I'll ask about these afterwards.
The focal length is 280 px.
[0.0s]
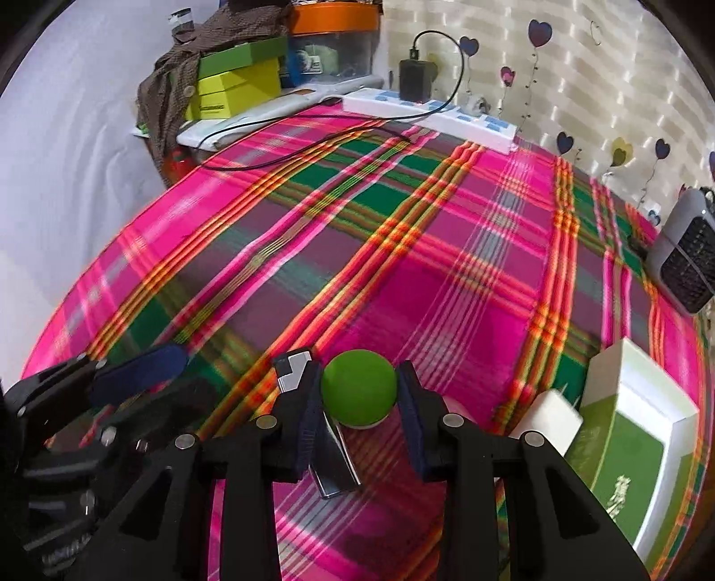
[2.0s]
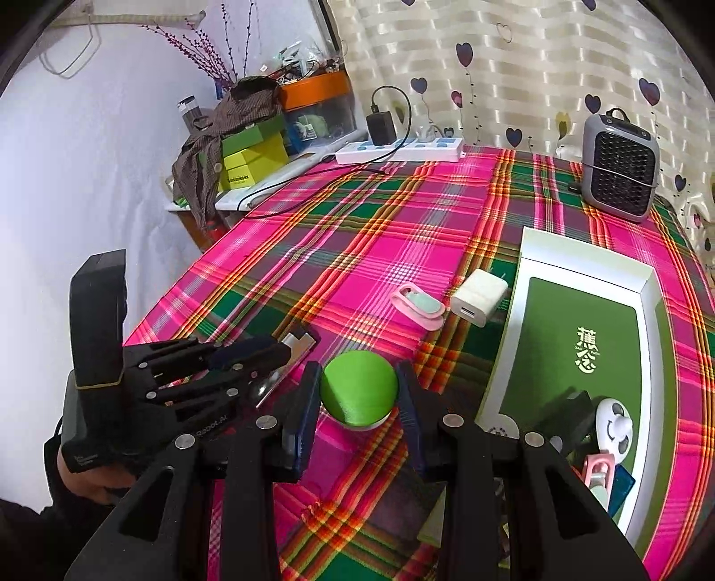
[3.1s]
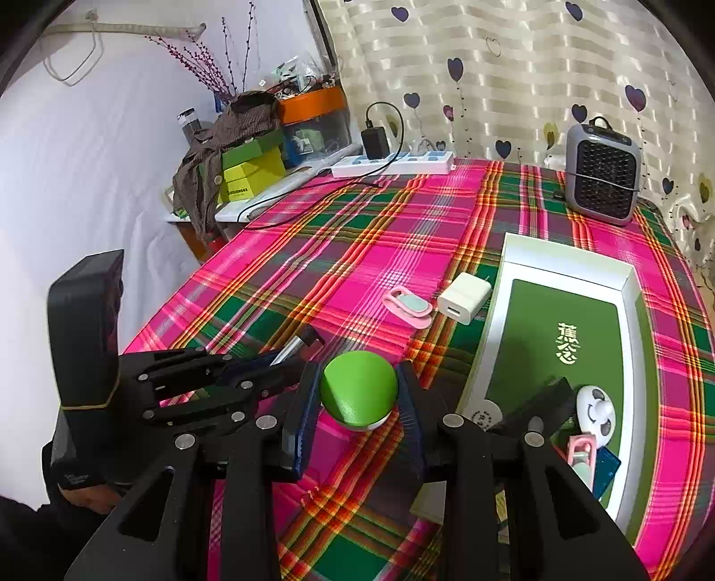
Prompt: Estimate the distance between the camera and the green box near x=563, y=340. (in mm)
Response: 174 mm

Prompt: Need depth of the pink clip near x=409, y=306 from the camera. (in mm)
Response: 221 mm

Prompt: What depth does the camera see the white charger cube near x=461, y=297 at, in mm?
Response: 214 mm

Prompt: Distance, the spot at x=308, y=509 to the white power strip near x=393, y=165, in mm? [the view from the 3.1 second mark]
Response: 537 mm

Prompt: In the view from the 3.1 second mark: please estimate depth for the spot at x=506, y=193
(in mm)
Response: 357 mm

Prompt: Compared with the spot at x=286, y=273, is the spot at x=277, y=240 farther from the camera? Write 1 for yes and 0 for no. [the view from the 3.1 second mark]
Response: 1

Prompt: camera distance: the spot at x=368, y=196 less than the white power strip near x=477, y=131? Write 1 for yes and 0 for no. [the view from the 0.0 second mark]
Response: 1

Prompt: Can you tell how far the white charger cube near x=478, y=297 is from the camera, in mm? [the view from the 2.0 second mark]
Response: 192 mm

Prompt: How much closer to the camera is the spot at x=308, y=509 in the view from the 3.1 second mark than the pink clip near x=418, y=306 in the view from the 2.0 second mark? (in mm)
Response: 58 mm

